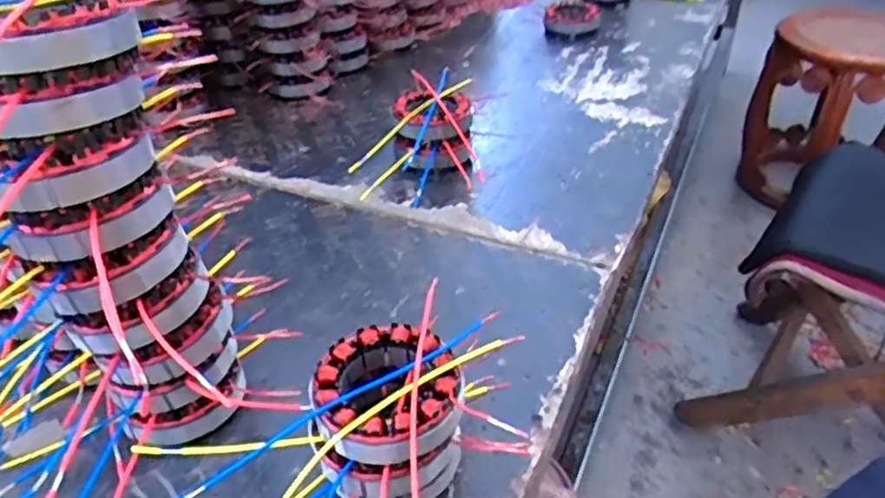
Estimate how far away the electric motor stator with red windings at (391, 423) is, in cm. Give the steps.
Endpoints: (308, 390), (462, 390)
True size ≈ 9.0 cm
Size in pixels = 462 - 308 = 154 px
Focal length ≈ 700 px
Distance from the camera = focal length · true size / size in pixels = 700 · 9.0 / 154 = 40.9 cm
